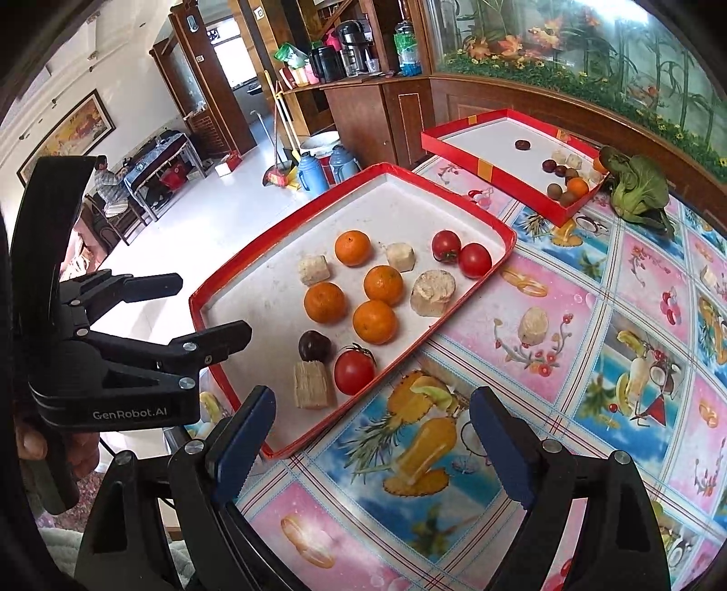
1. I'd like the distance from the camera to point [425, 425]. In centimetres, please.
19.7 cm
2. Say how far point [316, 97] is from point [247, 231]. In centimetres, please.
112.0 cm
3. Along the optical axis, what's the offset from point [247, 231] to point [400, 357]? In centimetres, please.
-156.2 cm
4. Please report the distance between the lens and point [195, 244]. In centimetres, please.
187.7 cm
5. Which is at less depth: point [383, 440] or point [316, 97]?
point [383, 440]
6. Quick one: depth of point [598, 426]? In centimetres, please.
15.7 cm
